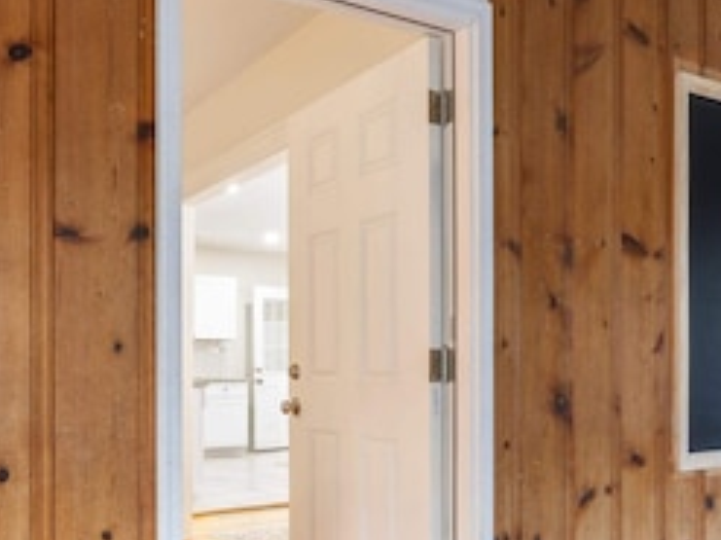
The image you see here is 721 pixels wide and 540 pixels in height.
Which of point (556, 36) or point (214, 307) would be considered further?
point (214, 307)

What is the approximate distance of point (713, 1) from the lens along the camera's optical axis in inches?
122

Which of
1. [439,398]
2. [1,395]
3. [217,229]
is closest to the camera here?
[1,395]

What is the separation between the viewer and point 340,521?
9.43 feet

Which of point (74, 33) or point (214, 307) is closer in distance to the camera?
point (74, 33)

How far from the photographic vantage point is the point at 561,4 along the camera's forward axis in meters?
2.66

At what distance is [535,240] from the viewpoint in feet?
8.18

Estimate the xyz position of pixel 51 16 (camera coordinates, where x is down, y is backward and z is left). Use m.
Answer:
(-0.53, -1.75, 0.67)

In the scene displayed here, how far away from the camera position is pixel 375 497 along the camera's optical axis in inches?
105

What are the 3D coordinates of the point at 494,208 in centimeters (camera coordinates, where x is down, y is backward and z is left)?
(-16, -241, -39)

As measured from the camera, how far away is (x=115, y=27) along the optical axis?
1.82m

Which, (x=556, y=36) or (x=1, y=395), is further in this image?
(x=556, y=36)

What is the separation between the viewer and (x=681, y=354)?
2.83 metres

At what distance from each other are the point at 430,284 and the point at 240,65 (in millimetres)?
2084

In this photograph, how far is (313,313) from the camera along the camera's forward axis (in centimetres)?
314

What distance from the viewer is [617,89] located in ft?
9.11

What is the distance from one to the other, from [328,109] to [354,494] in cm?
146

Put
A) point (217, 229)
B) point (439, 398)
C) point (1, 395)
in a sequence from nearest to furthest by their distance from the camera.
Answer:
1. point (1, 395)
2. point (439, 398)
3. point (217, 229)

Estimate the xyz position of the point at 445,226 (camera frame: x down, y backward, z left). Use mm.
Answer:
(-115, -2461, -248)

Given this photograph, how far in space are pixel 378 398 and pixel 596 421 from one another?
724 millimetres

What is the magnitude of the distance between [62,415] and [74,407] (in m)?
0.03

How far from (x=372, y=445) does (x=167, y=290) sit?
1.18 metres

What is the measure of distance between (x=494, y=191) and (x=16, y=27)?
136 cm
